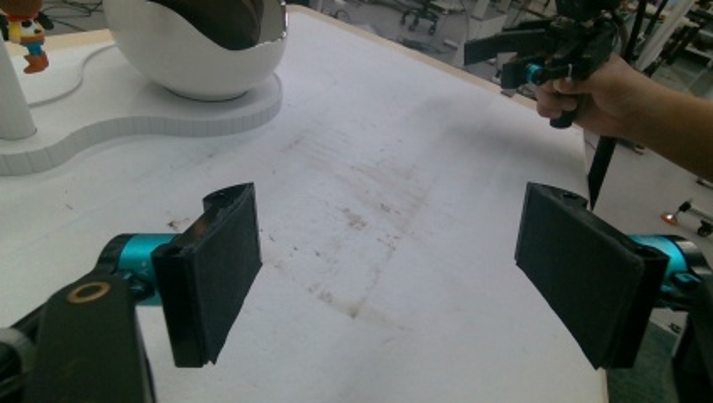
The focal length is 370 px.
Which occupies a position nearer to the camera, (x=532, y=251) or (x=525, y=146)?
(x=532, y=251)

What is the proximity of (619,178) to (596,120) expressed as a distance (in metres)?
1.85

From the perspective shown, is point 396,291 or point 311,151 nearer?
point 396,291

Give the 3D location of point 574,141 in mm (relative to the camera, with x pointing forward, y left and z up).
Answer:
(491, -294, 81)

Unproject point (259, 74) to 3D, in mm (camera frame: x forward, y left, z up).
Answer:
(301, 80, 105)

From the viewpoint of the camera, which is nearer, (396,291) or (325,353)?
(325,353)

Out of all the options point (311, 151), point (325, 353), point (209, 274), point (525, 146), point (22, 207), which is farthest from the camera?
point (525, 146)

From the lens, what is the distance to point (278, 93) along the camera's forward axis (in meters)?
0.36

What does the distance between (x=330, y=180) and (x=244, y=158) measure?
2.71 inches

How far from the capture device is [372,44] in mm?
597

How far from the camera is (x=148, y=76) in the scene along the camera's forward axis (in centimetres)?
28.2

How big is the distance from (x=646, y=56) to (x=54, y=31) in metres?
3.47

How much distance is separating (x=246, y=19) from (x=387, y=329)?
22.7 cm

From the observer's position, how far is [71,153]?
0.24 meters

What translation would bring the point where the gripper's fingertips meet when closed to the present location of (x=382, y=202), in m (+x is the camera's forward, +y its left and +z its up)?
(0.172, -0.010, 0.007)

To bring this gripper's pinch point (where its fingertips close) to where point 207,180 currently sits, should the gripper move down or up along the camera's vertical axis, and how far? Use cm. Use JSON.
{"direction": "up", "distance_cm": 2.2}

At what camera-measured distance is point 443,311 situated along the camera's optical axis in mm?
219

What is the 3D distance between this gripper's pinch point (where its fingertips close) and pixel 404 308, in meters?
0.12

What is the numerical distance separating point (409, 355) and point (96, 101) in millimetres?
283

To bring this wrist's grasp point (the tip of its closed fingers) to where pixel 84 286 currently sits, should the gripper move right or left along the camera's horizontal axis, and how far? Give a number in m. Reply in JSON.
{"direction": "left", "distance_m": 0.057}

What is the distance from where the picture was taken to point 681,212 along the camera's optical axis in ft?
5.63

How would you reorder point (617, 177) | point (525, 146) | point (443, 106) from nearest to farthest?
point (525, 146) < point (443, 106) < point (617, 177)

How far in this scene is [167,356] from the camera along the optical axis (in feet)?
0.53

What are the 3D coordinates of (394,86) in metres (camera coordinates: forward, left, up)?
(0.479, -0.049, 0.151)

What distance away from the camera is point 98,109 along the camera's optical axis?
10.38 inches

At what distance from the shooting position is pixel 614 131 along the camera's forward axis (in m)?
0.38

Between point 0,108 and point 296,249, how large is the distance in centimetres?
19.1
